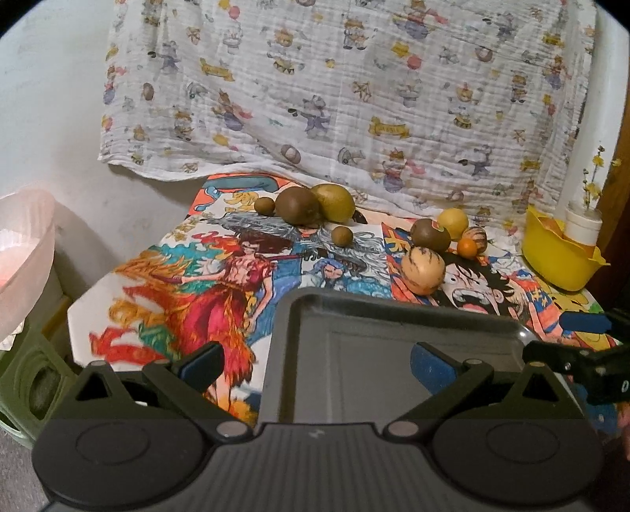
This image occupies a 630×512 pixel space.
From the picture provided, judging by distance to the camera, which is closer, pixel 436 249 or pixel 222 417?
pixel 222 417

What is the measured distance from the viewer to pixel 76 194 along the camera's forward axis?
0.536 m

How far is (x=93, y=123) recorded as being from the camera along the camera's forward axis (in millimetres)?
436

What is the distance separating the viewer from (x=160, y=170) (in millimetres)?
479

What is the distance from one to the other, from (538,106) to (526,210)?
233mm

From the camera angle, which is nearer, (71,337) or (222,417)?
(222,417)

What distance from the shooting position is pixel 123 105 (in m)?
0.410

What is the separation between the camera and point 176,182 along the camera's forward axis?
524mm

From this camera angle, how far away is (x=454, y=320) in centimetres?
28.5

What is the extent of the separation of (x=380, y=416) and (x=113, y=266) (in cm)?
77.1

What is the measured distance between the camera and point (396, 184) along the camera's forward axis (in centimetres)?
49.1

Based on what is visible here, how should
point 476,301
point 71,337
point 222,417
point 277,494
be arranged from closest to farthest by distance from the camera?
point 277,494
point 222,417
point 71,337
point 476,301

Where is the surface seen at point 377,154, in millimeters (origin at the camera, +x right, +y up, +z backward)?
(100, 201, -459)

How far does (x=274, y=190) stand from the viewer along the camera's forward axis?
45.6 centimetres

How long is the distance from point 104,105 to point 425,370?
0.698 meters

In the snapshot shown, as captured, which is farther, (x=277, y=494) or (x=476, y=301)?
(x=476, y=301)

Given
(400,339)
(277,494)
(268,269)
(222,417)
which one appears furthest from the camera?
(268,269)

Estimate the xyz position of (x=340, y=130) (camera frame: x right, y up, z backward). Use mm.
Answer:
(37, 236, -439)

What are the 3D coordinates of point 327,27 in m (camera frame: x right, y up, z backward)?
(0.015, 0.394, -0.343)

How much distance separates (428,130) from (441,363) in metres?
0.455

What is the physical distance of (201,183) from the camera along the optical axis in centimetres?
52.3

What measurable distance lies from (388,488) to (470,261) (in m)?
0.460

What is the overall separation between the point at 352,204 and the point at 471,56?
1.160 feet
